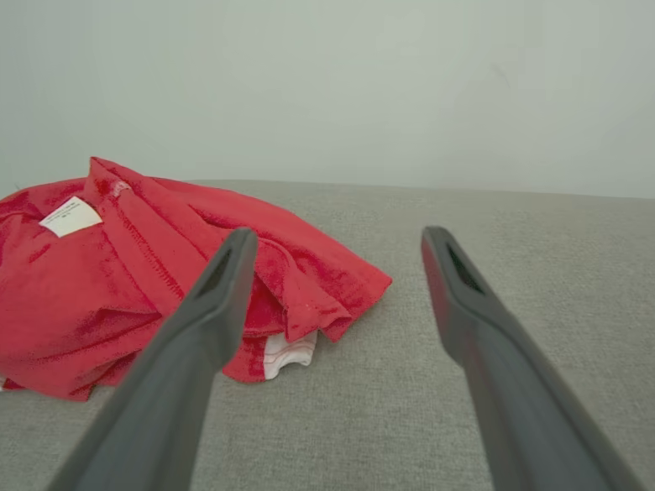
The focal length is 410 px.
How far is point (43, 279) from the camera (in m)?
0.209
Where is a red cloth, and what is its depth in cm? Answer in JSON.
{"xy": [63, 300], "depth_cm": 20.4}
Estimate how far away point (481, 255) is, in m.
0.322
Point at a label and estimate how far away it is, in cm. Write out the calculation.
Pixel: (74, 216)
Opposite edges: (55, 233), (90, 206)
Apparent span = sqrt((90 - 55)^2 + (233 - 206)^2) = 44 px
Physical span ≈ 2.4 cm
Distance from the camera = focal length * physical span / apparent span = 410 * 2.4 / 44 = 22.4 cm
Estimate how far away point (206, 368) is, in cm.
7.5
